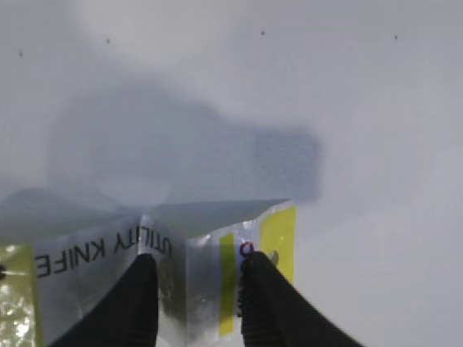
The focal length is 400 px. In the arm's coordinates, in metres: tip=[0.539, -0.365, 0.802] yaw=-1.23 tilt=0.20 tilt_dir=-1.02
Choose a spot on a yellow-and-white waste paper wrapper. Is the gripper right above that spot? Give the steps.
Yellow-and-white waste paper wrapper: at (23, 294)
Spot straight below the gripper: (198, 265)
Error right in the picture: about -0.048 m
Error up in the picture: about 0.003 m
Picture right, in the arm's axes = (cos(yaw), sin(yaw)) = (cos(-1.23), sin(-1.23)) = (0.334, -0.942)
Picture up, in the arm's axes = (-sin(yaw), cos(yaw)) = (0.942, 0.334)
Move = error right * picture right + error up * picture up = -0.048 * (0.334, -0.942) + 0.003 * (0.942, 0.334) = (-0.013, 0.046) m
New position = tip + move = (0.539, -0.365) + (-0.013, 0.046) = (0.526, -0.319) m
Distance to move = sqrt((-0.013)^2 + 0.046^2) = 0.048 m
Lined up (within 0.02 m)? 0.048 >= 0.02, so no
